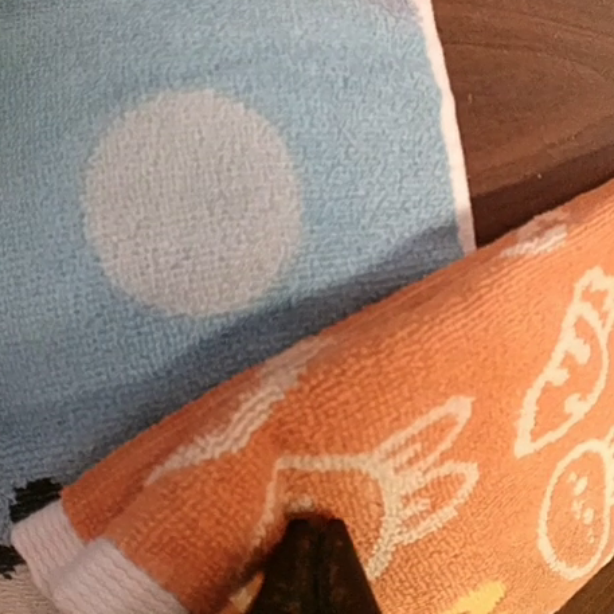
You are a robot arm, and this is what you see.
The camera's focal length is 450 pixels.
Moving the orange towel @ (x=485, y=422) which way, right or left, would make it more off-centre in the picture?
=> Right
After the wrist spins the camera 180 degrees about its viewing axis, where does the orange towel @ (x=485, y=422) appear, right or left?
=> Left
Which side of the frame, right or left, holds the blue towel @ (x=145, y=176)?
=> Left
